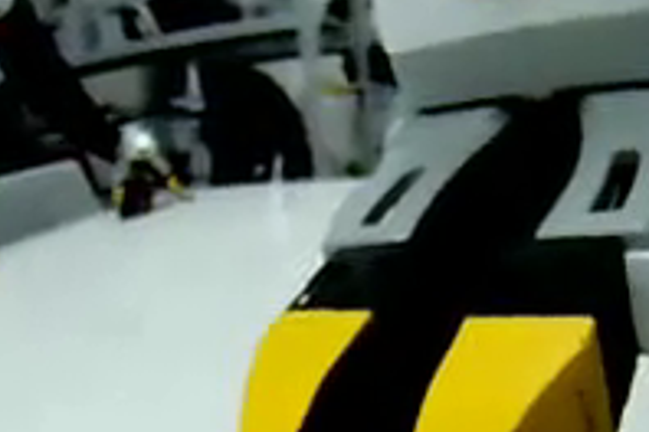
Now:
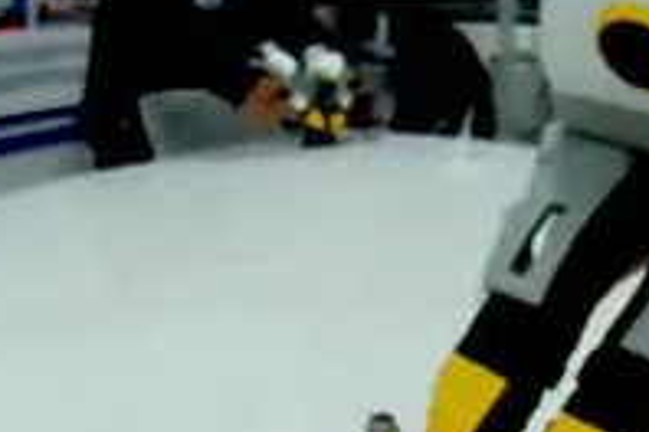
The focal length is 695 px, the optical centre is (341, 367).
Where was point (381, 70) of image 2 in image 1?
[194, 124]
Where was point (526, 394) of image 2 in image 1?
moved
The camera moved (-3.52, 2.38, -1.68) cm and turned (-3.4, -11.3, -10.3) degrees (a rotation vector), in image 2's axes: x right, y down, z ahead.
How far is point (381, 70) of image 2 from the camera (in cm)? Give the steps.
Match in image 1: (194, 124)
Lens distortion: too large to triangulate
Estimated depth ≈ 228.8 cm
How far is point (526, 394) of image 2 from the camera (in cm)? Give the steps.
Match in image 1: it moved, so can't triangulate
Estimated depth ≈ 18.6 cm
